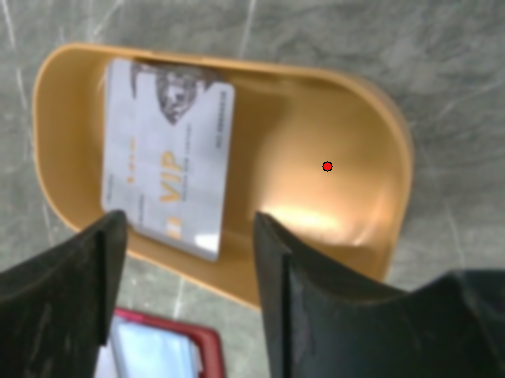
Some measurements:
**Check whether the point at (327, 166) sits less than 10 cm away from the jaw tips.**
yes

